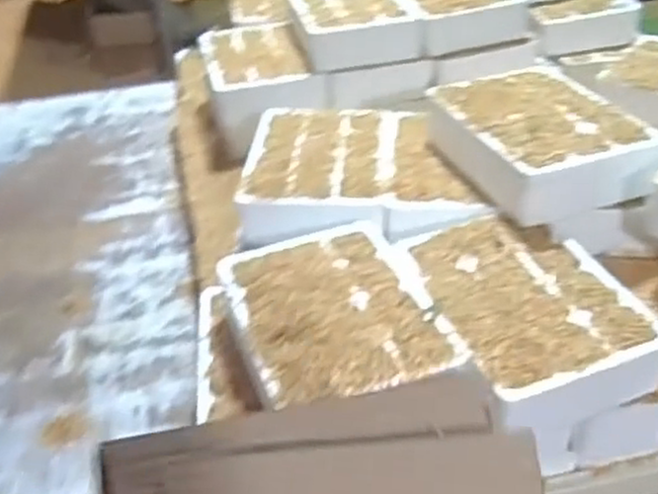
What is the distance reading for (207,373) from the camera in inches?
30.75

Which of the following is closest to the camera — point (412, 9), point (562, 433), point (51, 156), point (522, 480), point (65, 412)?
point (522, 480)

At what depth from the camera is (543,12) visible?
1330 mm

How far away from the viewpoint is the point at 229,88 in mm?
1195

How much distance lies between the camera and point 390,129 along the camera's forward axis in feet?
3.380

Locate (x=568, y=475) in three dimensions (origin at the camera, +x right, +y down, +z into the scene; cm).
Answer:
(25.5, 24.1, 80.1)

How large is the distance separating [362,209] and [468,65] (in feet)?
1.513

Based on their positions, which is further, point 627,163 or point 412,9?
point 412,9

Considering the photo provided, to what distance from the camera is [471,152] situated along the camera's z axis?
2.877 feet

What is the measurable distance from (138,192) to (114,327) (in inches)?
13.61

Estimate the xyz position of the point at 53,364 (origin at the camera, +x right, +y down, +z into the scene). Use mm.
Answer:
(-374, 157, 1010)

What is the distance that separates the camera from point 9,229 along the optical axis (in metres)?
1.251

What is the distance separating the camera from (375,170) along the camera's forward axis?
3.101ft

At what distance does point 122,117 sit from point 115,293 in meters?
0.589

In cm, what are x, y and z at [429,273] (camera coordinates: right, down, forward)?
(10.5, 2.6, 78.0)

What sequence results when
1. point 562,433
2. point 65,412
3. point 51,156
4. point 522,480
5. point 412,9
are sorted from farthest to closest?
1. point 51,156
2. point 412,9
3. point 65,412
4. point 562,433
5. point 522,480

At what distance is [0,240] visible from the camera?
4.037 feet

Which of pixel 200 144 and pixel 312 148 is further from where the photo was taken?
pixel 200 144

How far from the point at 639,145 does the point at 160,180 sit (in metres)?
0.847

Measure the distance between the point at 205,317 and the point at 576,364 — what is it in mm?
405

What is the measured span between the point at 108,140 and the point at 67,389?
662mm

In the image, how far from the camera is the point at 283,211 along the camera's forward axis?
35.46 inches
